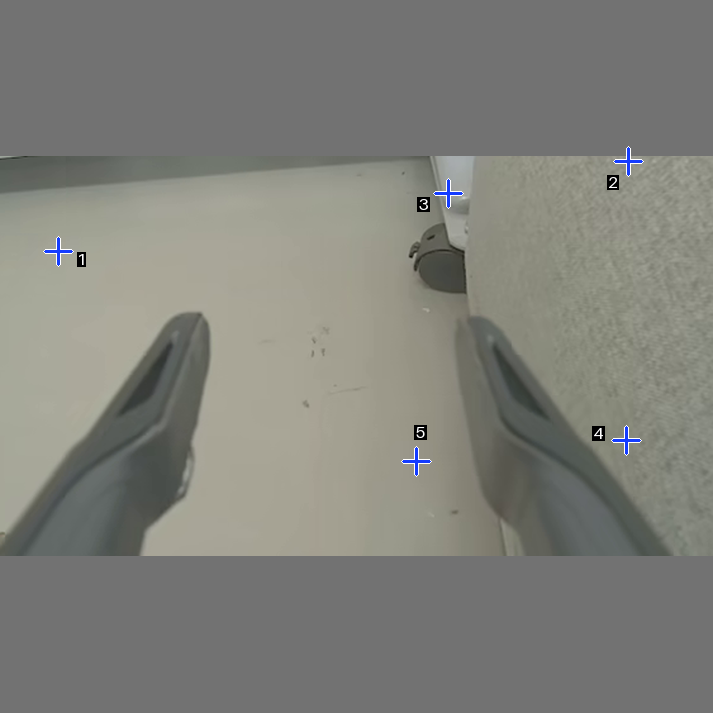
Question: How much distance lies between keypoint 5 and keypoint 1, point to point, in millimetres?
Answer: That's roughly 464 millimetres.

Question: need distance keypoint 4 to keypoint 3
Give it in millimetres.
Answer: Around 431 millimetres, point to point.

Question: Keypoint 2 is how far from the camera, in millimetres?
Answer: It's roughly 194 millimetres from the lens.

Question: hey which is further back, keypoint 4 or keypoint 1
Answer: Keypoint 1, it's more distant.

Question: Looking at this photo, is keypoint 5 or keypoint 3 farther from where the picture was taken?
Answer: I'd go with keypoint 3.

